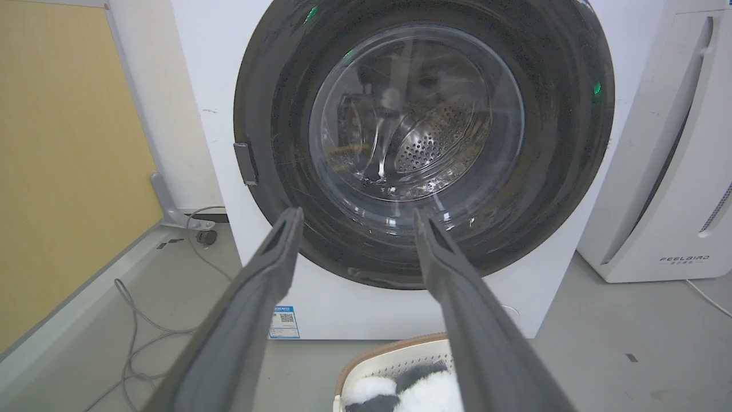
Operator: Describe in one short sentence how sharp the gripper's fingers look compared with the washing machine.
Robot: The gripper's fingers look blurrier than the washing machine.
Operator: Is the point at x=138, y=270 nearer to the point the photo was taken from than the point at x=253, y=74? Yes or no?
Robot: no
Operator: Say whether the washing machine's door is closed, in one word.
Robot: Yes
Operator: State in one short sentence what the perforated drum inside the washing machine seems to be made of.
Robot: The drum seems to be made of shiny metal.
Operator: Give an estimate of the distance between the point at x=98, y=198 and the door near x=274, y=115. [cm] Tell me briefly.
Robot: Close to 76.7 cm.
